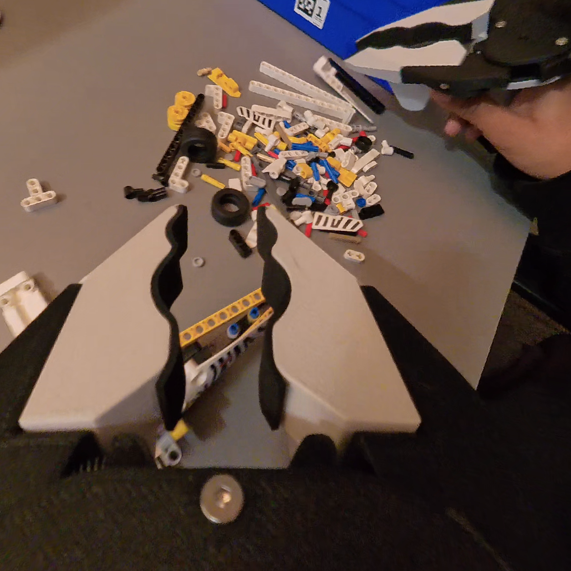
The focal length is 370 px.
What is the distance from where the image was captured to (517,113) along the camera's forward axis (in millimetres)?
290

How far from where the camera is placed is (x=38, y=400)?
0.205 ft

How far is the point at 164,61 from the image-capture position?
0.335 m

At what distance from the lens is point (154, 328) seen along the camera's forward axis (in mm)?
79

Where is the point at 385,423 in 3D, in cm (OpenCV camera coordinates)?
(1.6, 2.3, 7.0)

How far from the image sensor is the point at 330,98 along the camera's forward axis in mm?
367

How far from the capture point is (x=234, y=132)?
317 mm

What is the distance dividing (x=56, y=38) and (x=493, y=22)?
380 millimetres

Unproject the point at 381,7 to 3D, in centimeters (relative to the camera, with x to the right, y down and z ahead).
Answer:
(8.6, -26.1, 33.4)

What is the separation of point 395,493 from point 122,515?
0.122 ft

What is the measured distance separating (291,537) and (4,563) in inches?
1.38

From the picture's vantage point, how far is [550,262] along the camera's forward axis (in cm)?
38.7

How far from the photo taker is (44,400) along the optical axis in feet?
0.206

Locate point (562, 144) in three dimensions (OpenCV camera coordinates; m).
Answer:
(0.195, -0.106, 0.293)

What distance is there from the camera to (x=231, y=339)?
213 millimetres
